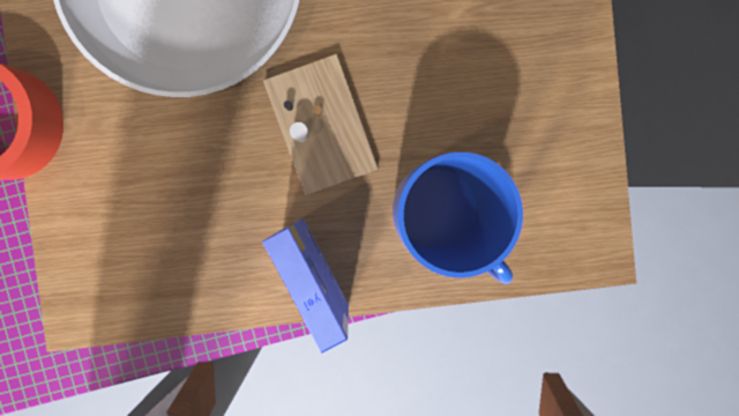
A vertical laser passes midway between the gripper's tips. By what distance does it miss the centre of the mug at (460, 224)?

0.078 metres

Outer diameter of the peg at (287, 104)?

0.007 metres

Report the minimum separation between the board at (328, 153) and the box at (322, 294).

0.020 metres

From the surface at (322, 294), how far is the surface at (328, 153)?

0.144 metres

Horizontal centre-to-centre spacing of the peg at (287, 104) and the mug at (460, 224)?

0.155 metres

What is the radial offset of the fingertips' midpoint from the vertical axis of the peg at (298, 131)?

0.118 metres

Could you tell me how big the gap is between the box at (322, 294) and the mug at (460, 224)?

0.065 metres

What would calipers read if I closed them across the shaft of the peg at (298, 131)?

0.014 metres

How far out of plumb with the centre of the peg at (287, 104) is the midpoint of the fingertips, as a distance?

0.142 metres

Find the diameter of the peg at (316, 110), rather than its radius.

0.008 metres

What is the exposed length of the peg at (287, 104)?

0.014 metres

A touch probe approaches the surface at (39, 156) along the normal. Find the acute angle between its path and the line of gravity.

90 deg

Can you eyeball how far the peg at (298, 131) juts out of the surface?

0.024 metres

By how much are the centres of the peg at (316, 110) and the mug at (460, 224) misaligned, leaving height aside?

0.134 metres

